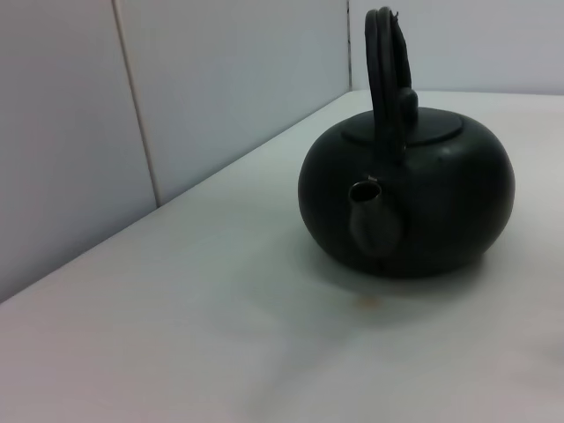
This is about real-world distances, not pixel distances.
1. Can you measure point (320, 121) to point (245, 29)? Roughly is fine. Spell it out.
Sixteen centimetres.
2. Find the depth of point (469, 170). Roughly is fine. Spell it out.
Thirty centimetres.
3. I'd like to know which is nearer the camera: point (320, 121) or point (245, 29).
Point (245, 29).
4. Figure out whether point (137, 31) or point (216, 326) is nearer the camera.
Point (216, 326).
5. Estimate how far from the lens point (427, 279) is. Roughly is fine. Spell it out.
Thirty-three centimetres.
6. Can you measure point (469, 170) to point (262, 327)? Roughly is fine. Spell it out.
Fifteen centimetres.
